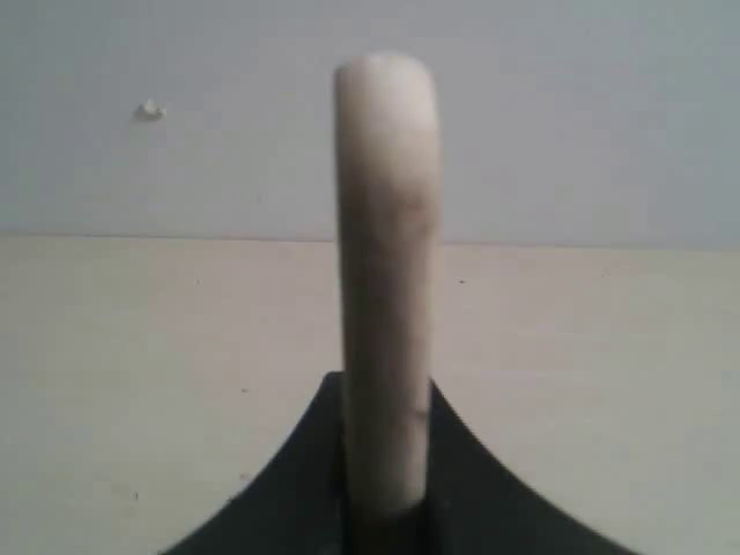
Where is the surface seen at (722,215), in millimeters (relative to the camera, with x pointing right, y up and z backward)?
(294, 33, -478)

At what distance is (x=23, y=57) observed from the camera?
0.484m

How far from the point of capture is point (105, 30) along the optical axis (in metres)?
0.463

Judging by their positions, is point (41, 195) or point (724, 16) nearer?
point (724, 16)

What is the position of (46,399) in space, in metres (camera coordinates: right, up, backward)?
(-0.212, -0.095, -0.380)

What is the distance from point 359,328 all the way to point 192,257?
0.485m

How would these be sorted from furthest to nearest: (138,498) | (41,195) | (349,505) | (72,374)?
(41,195) → (72,374) → (138,498) → (349,505)

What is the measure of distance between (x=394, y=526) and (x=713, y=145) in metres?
0.471

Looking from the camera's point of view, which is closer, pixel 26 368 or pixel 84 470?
pixel 84 470

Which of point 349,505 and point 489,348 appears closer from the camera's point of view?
point 349,505

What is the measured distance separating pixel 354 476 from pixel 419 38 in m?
0.406

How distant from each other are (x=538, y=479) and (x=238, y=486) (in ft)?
0.537

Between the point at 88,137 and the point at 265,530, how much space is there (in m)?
0.528

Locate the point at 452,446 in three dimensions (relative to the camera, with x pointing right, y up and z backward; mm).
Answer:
(13, -29, -87)

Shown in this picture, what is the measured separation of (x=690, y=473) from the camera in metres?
0.311

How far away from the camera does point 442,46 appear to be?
0.434 metres

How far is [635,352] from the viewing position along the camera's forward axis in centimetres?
39.3

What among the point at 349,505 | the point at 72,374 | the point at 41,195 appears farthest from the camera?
the point at 41,195

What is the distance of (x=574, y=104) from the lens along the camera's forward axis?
1.460 ft

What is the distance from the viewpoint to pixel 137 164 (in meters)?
0.526

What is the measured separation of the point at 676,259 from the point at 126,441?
0.444 m

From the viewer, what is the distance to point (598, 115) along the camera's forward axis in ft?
1.467

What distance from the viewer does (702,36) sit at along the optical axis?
408 millimetres
